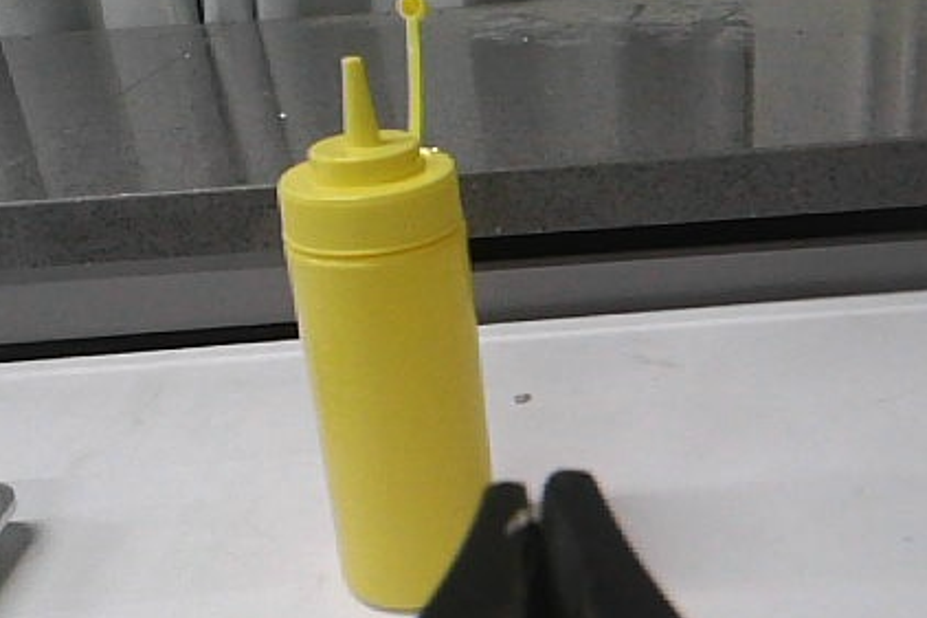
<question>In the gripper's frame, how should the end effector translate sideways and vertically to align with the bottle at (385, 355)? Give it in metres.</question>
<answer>Left 0.052m; down 0.080m.</answer>
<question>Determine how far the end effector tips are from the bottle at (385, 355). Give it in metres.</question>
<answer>Approx. 0.240m.</answer>
